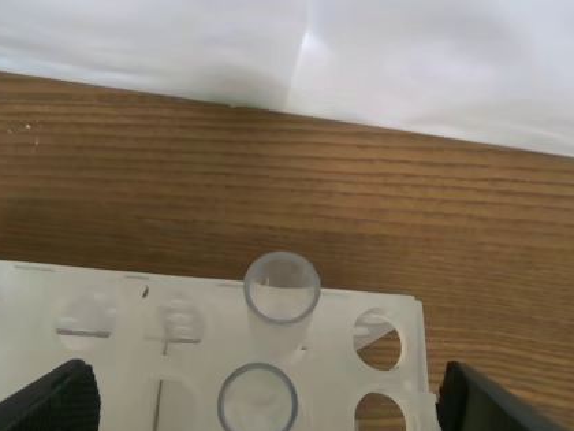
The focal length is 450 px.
So how long's the test tube @ (x=283, y=281) (cm)?
about 3.1 centimetres

The test tube @ (x=283, y=281) is how far from the camera (cm)?
about 14.3 centimetres

Edge to edge, how wide is the test tube @ (x=283, y=281) (cm)?
about 2.2 centimetres

